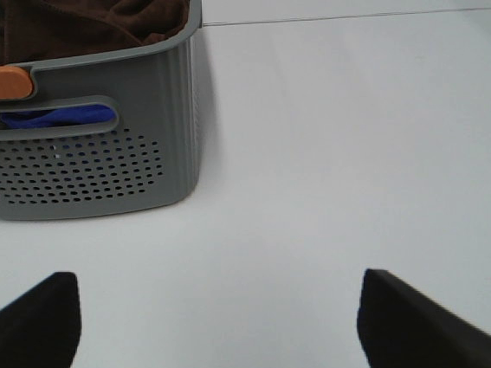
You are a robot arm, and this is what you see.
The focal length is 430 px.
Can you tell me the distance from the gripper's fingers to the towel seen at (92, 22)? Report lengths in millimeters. Approximately 429 mm.
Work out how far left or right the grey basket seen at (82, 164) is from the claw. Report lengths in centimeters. Estimate: 11.6 cm to the left.
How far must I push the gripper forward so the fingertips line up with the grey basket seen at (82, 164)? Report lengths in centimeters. 26.0 cm more.
